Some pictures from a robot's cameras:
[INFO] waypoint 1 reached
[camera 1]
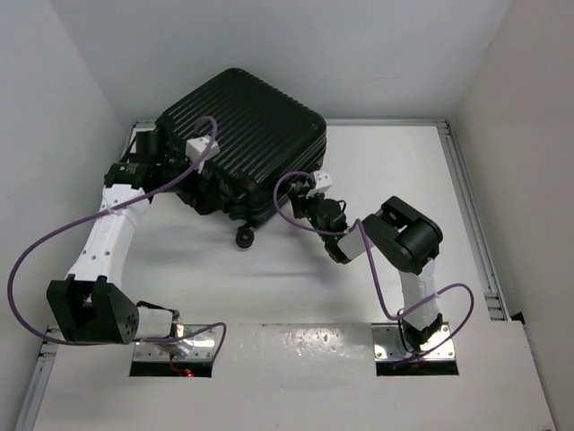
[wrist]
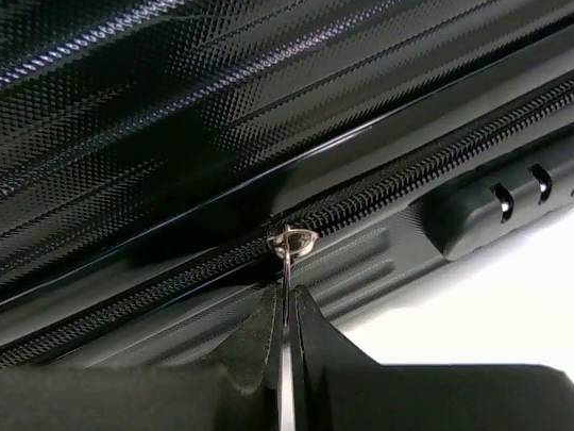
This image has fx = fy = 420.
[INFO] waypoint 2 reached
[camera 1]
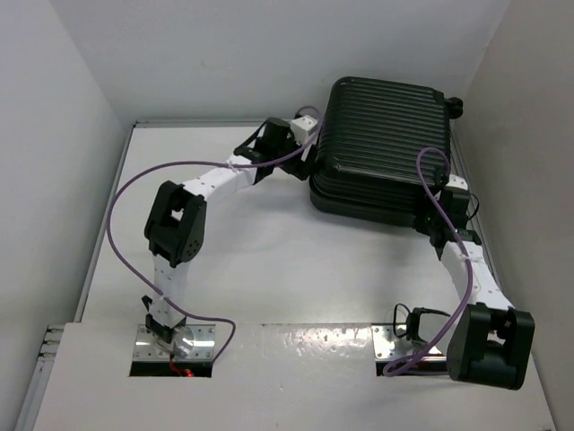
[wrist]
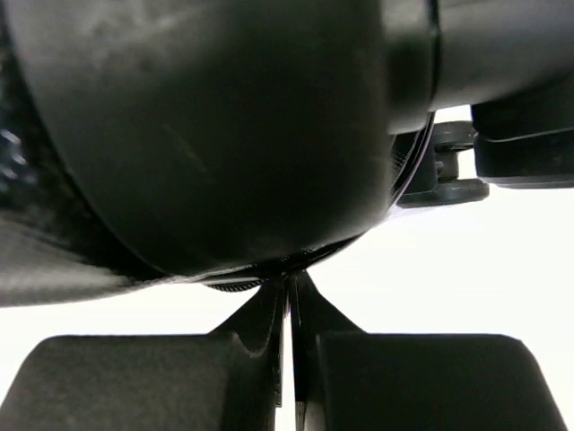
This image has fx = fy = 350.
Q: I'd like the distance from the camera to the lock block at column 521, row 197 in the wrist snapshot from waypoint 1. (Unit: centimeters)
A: 14.4 cm
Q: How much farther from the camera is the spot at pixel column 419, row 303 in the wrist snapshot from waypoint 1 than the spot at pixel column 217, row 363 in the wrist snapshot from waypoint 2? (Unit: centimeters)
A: 17.2 cm
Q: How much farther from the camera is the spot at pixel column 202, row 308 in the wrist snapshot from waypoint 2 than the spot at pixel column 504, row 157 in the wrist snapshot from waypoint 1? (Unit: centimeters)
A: 11.5 cm
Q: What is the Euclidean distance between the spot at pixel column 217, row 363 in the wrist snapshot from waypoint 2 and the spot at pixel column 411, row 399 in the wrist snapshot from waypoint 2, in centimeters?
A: 1.8 cm
